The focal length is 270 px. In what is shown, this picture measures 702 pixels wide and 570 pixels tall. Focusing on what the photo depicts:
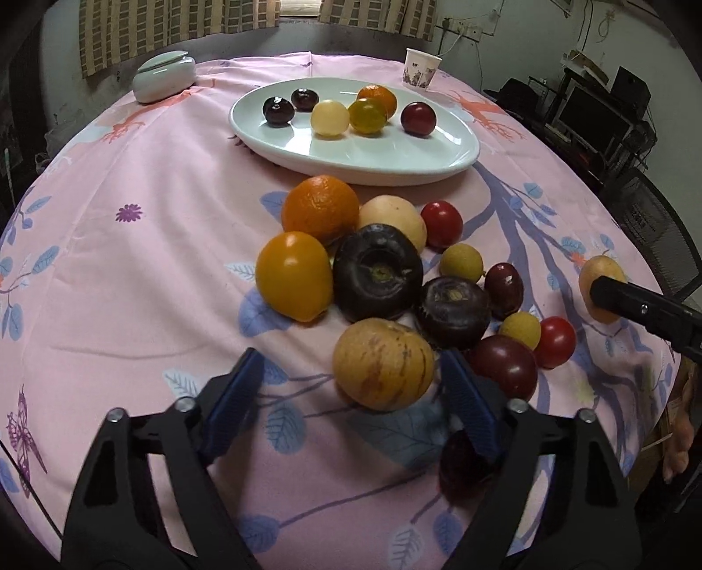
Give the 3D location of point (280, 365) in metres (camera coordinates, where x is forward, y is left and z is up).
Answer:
(0.116, 0.032, -0.040)

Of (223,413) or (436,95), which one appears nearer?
(223,413)

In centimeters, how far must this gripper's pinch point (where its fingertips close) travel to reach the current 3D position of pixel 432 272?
7.1

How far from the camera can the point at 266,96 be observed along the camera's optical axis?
252 mm

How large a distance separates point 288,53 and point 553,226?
1.16 meters

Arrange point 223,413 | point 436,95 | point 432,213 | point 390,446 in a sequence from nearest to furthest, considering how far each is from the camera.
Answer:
1. point 223,413
2. point 390,446
3. point 432,213
4. point 436,95

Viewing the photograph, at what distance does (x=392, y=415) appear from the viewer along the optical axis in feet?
0.36

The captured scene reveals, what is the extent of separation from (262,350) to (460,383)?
88mm

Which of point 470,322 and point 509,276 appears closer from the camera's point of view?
point 470,322

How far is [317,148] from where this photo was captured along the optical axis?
0.726 feet

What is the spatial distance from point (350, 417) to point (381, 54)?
130.2cm

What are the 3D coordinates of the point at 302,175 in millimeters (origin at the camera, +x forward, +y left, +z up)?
(202, 39, 82)

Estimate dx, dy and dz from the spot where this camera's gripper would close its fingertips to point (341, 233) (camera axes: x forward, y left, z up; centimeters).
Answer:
(1.2, 0.5, 5.8)

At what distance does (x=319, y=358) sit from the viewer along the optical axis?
0.12m

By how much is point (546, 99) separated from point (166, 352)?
1814 mm

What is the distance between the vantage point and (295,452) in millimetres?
94

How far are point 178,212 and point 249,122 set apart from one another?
0.12 meters

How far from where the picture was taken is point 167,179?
0.601 feet

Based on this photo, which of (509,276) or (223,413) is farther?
(509,276)

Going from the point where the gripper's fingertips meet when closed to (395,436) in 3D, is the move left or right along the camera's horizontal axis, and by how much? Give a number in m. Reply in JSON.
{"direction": "right", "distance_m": 0.020}

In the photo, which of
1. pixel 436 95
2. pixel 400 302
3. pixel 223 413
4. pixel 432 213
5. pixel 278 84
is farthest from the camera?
pixel 436 95

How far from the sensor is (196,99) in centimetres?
30.0

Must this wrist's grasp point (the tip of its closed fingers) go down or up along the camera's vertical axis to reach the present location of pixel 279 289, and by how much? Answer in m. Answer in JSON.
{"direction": "up", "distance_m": 0.030}

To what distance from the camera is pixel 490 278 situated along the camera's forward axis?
0.14 metres

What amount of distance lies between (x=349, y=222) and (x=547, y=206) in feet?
0.83

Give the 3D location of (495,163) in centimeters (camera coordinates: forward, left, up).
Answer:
(27.6, -17.7, 14.1)

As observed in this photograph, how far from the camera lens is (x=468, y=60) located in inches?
35.51
